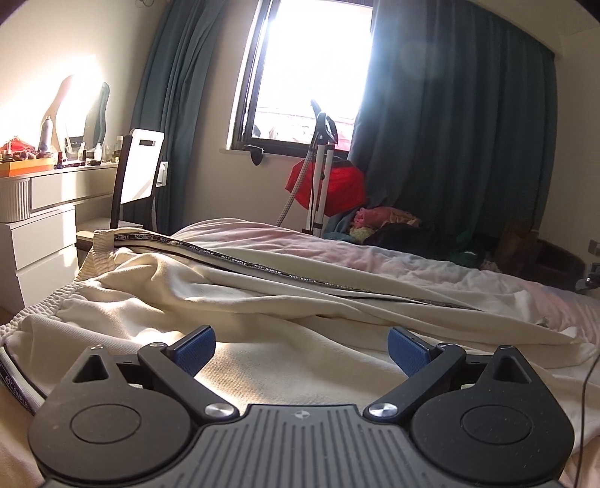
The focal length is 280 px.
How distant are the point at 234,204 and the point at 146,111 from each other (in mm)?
956

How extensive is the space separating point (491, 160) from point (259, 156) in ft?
5.137

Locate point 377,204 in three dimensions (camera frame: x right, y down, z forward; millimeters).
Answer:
(441, -343, 1599)

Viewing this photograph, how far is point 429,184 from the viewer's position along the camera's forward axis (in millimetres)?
1608

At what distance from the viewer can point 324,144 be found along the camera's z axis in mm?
1135

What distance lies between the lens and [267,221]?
179.5 cm

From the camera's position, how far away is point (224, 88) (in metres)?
1.579

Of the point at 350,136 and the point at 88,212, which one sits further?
the point at 350,136

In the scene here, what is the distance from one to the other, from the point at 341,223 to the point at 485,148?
115.7cm

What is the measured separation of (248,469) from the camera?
1.64 inches

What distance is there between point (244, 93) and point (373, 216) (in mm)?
1228

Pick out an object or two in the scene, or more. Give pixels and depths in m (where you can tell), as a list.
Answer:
- chair [141, 176]: 1.167 m
- red bag [334, 192]: 1.393 m
- white dresser [41, 210]
- garment steamer stand [319, 169]: 1.170 m

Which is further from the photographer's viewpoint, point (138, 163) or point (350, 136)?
point (350, 136)

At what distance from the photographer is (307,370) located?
0.270 metres

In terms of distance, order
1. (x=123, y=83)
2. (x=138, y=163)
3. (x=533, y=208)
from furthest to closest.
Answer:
(x=533, y=208) → (x=123, y=83) → (x=138, y=163)

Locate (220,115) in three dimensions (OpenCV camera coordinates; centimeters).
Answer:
(-55.6, -98.3, 164.0)

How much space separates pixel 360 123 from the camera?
151.5cm

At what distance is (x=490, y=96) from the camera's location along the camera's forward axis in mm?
1344
